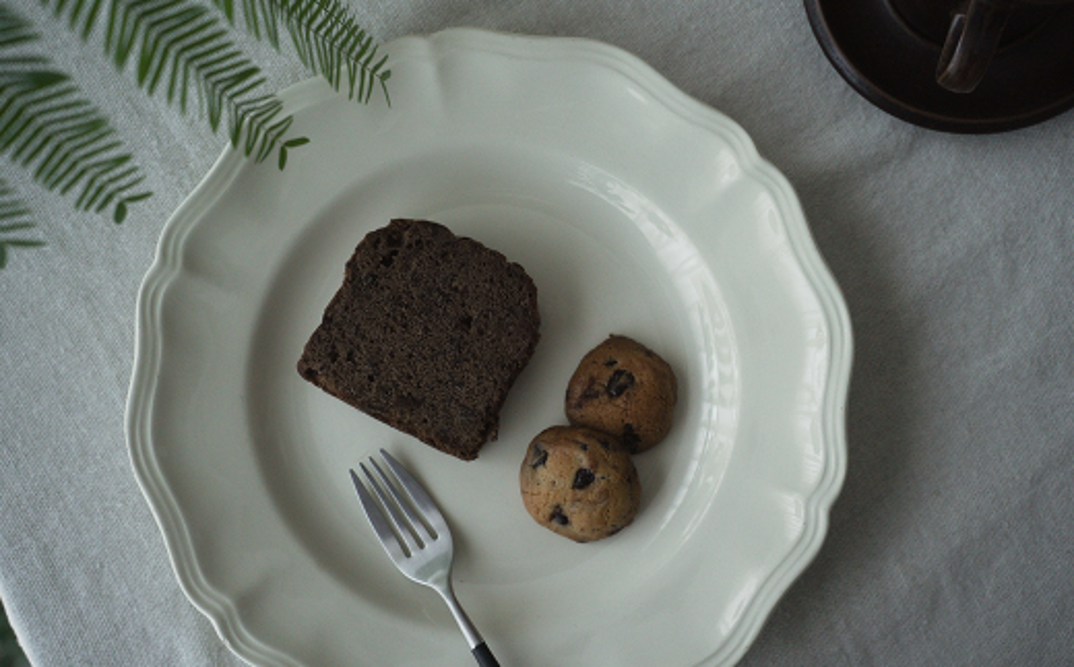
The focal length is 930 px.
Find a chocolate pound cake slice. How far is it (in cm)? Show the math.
Position in the image: (426, 335)
Endpoints: (345, 271), (504, 397)
Apparent size = √((504 − 345)² + (397 − 271)²) = 203 px
Actual size ≈ 6.9 cm
Depth = focal length × actual size / apparent size = 930 × 6.9 / 203 = 31.6 cm
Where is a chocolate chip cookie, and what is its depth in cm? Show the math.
Position in the image: (579, 484)
Endpoints: (527, 451), (633, 519)
Apparent size = √((633 − 527)² + (519 − 451)²) = 126 px
Actual size ≈ 4.1 cm
Depth = focal length × actual size / apparent size = 930 × 4.1 / 126 = 30.3 cm
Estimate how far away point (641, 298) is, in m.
0.326
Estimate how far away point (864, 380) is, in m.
0.322
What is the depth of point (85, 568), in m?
0.320
